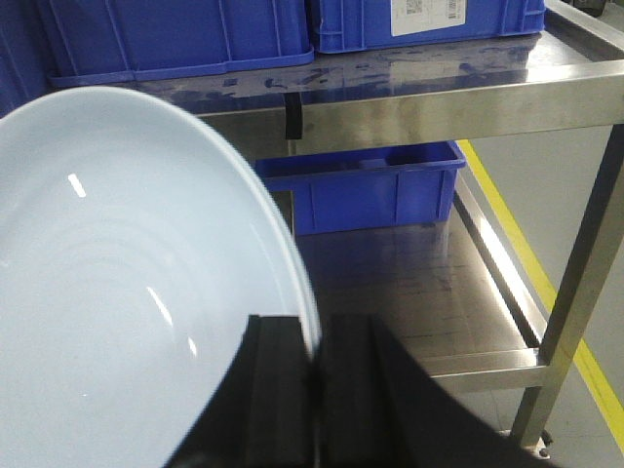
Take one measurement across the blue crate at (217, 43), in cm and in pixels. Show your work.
Actual span ≈ 34.4 cm
Endpoints: (51, 43), (309, 43)
Span in the image = 309 - 51 = 258 px
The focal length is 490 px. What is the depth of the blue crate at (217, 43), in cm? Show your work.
Distance = focal length * actual span / span in the image = 490 * 34.4 / 258 = 65.3 cm
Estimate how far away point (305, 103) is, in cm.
51.5
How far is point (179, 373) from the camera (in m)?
0.152
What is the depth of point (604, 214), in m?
0.617
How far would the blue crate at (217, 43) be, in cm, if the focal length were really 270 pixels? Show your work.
Distance = focal length * actual span / span in the image = 270 * 34.4 / 258 = 36.0 cm
